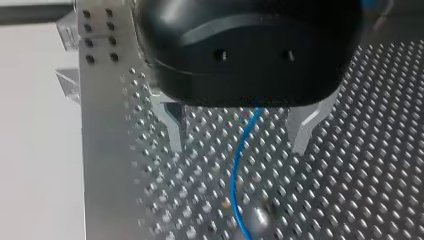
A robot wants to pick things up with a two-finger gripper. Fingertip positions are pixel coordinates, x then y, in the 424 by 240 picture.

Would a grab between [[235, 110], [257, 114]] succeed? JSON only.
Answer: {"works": false, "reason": "off_balance"}

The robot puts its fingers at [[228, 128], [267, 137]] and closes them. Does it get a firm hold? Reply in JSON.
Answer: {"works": true}

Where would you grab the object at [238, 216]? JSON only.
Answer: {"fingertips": [[224, 155], [249, 161]]}

